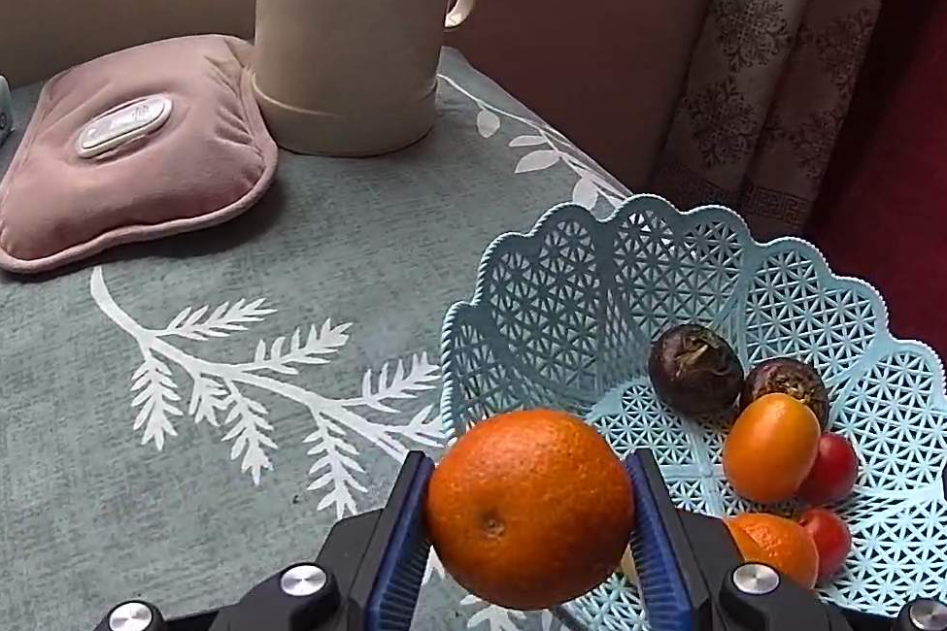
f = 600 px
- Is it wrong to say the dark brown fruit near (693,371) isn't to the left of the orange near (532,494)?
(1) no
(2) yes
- 1
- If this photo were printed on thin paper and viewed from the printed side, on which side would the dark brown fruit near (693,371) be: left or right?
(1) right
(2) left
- 1
